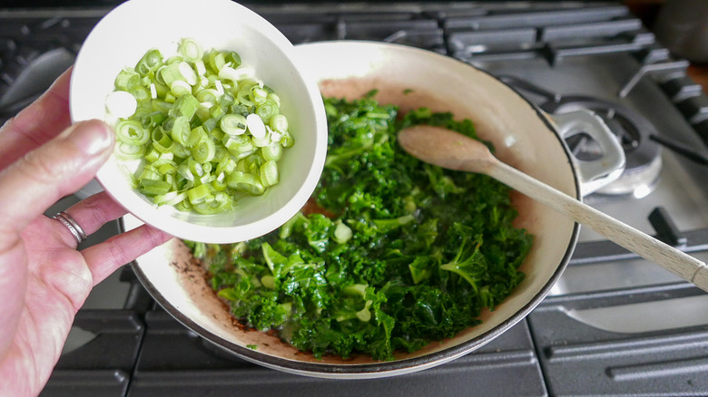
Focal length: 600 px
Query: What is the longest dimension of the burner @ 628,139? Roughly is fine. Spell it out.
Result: Four inches
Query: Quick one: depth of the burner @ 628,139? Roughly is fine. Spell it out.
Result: Eighteen inches
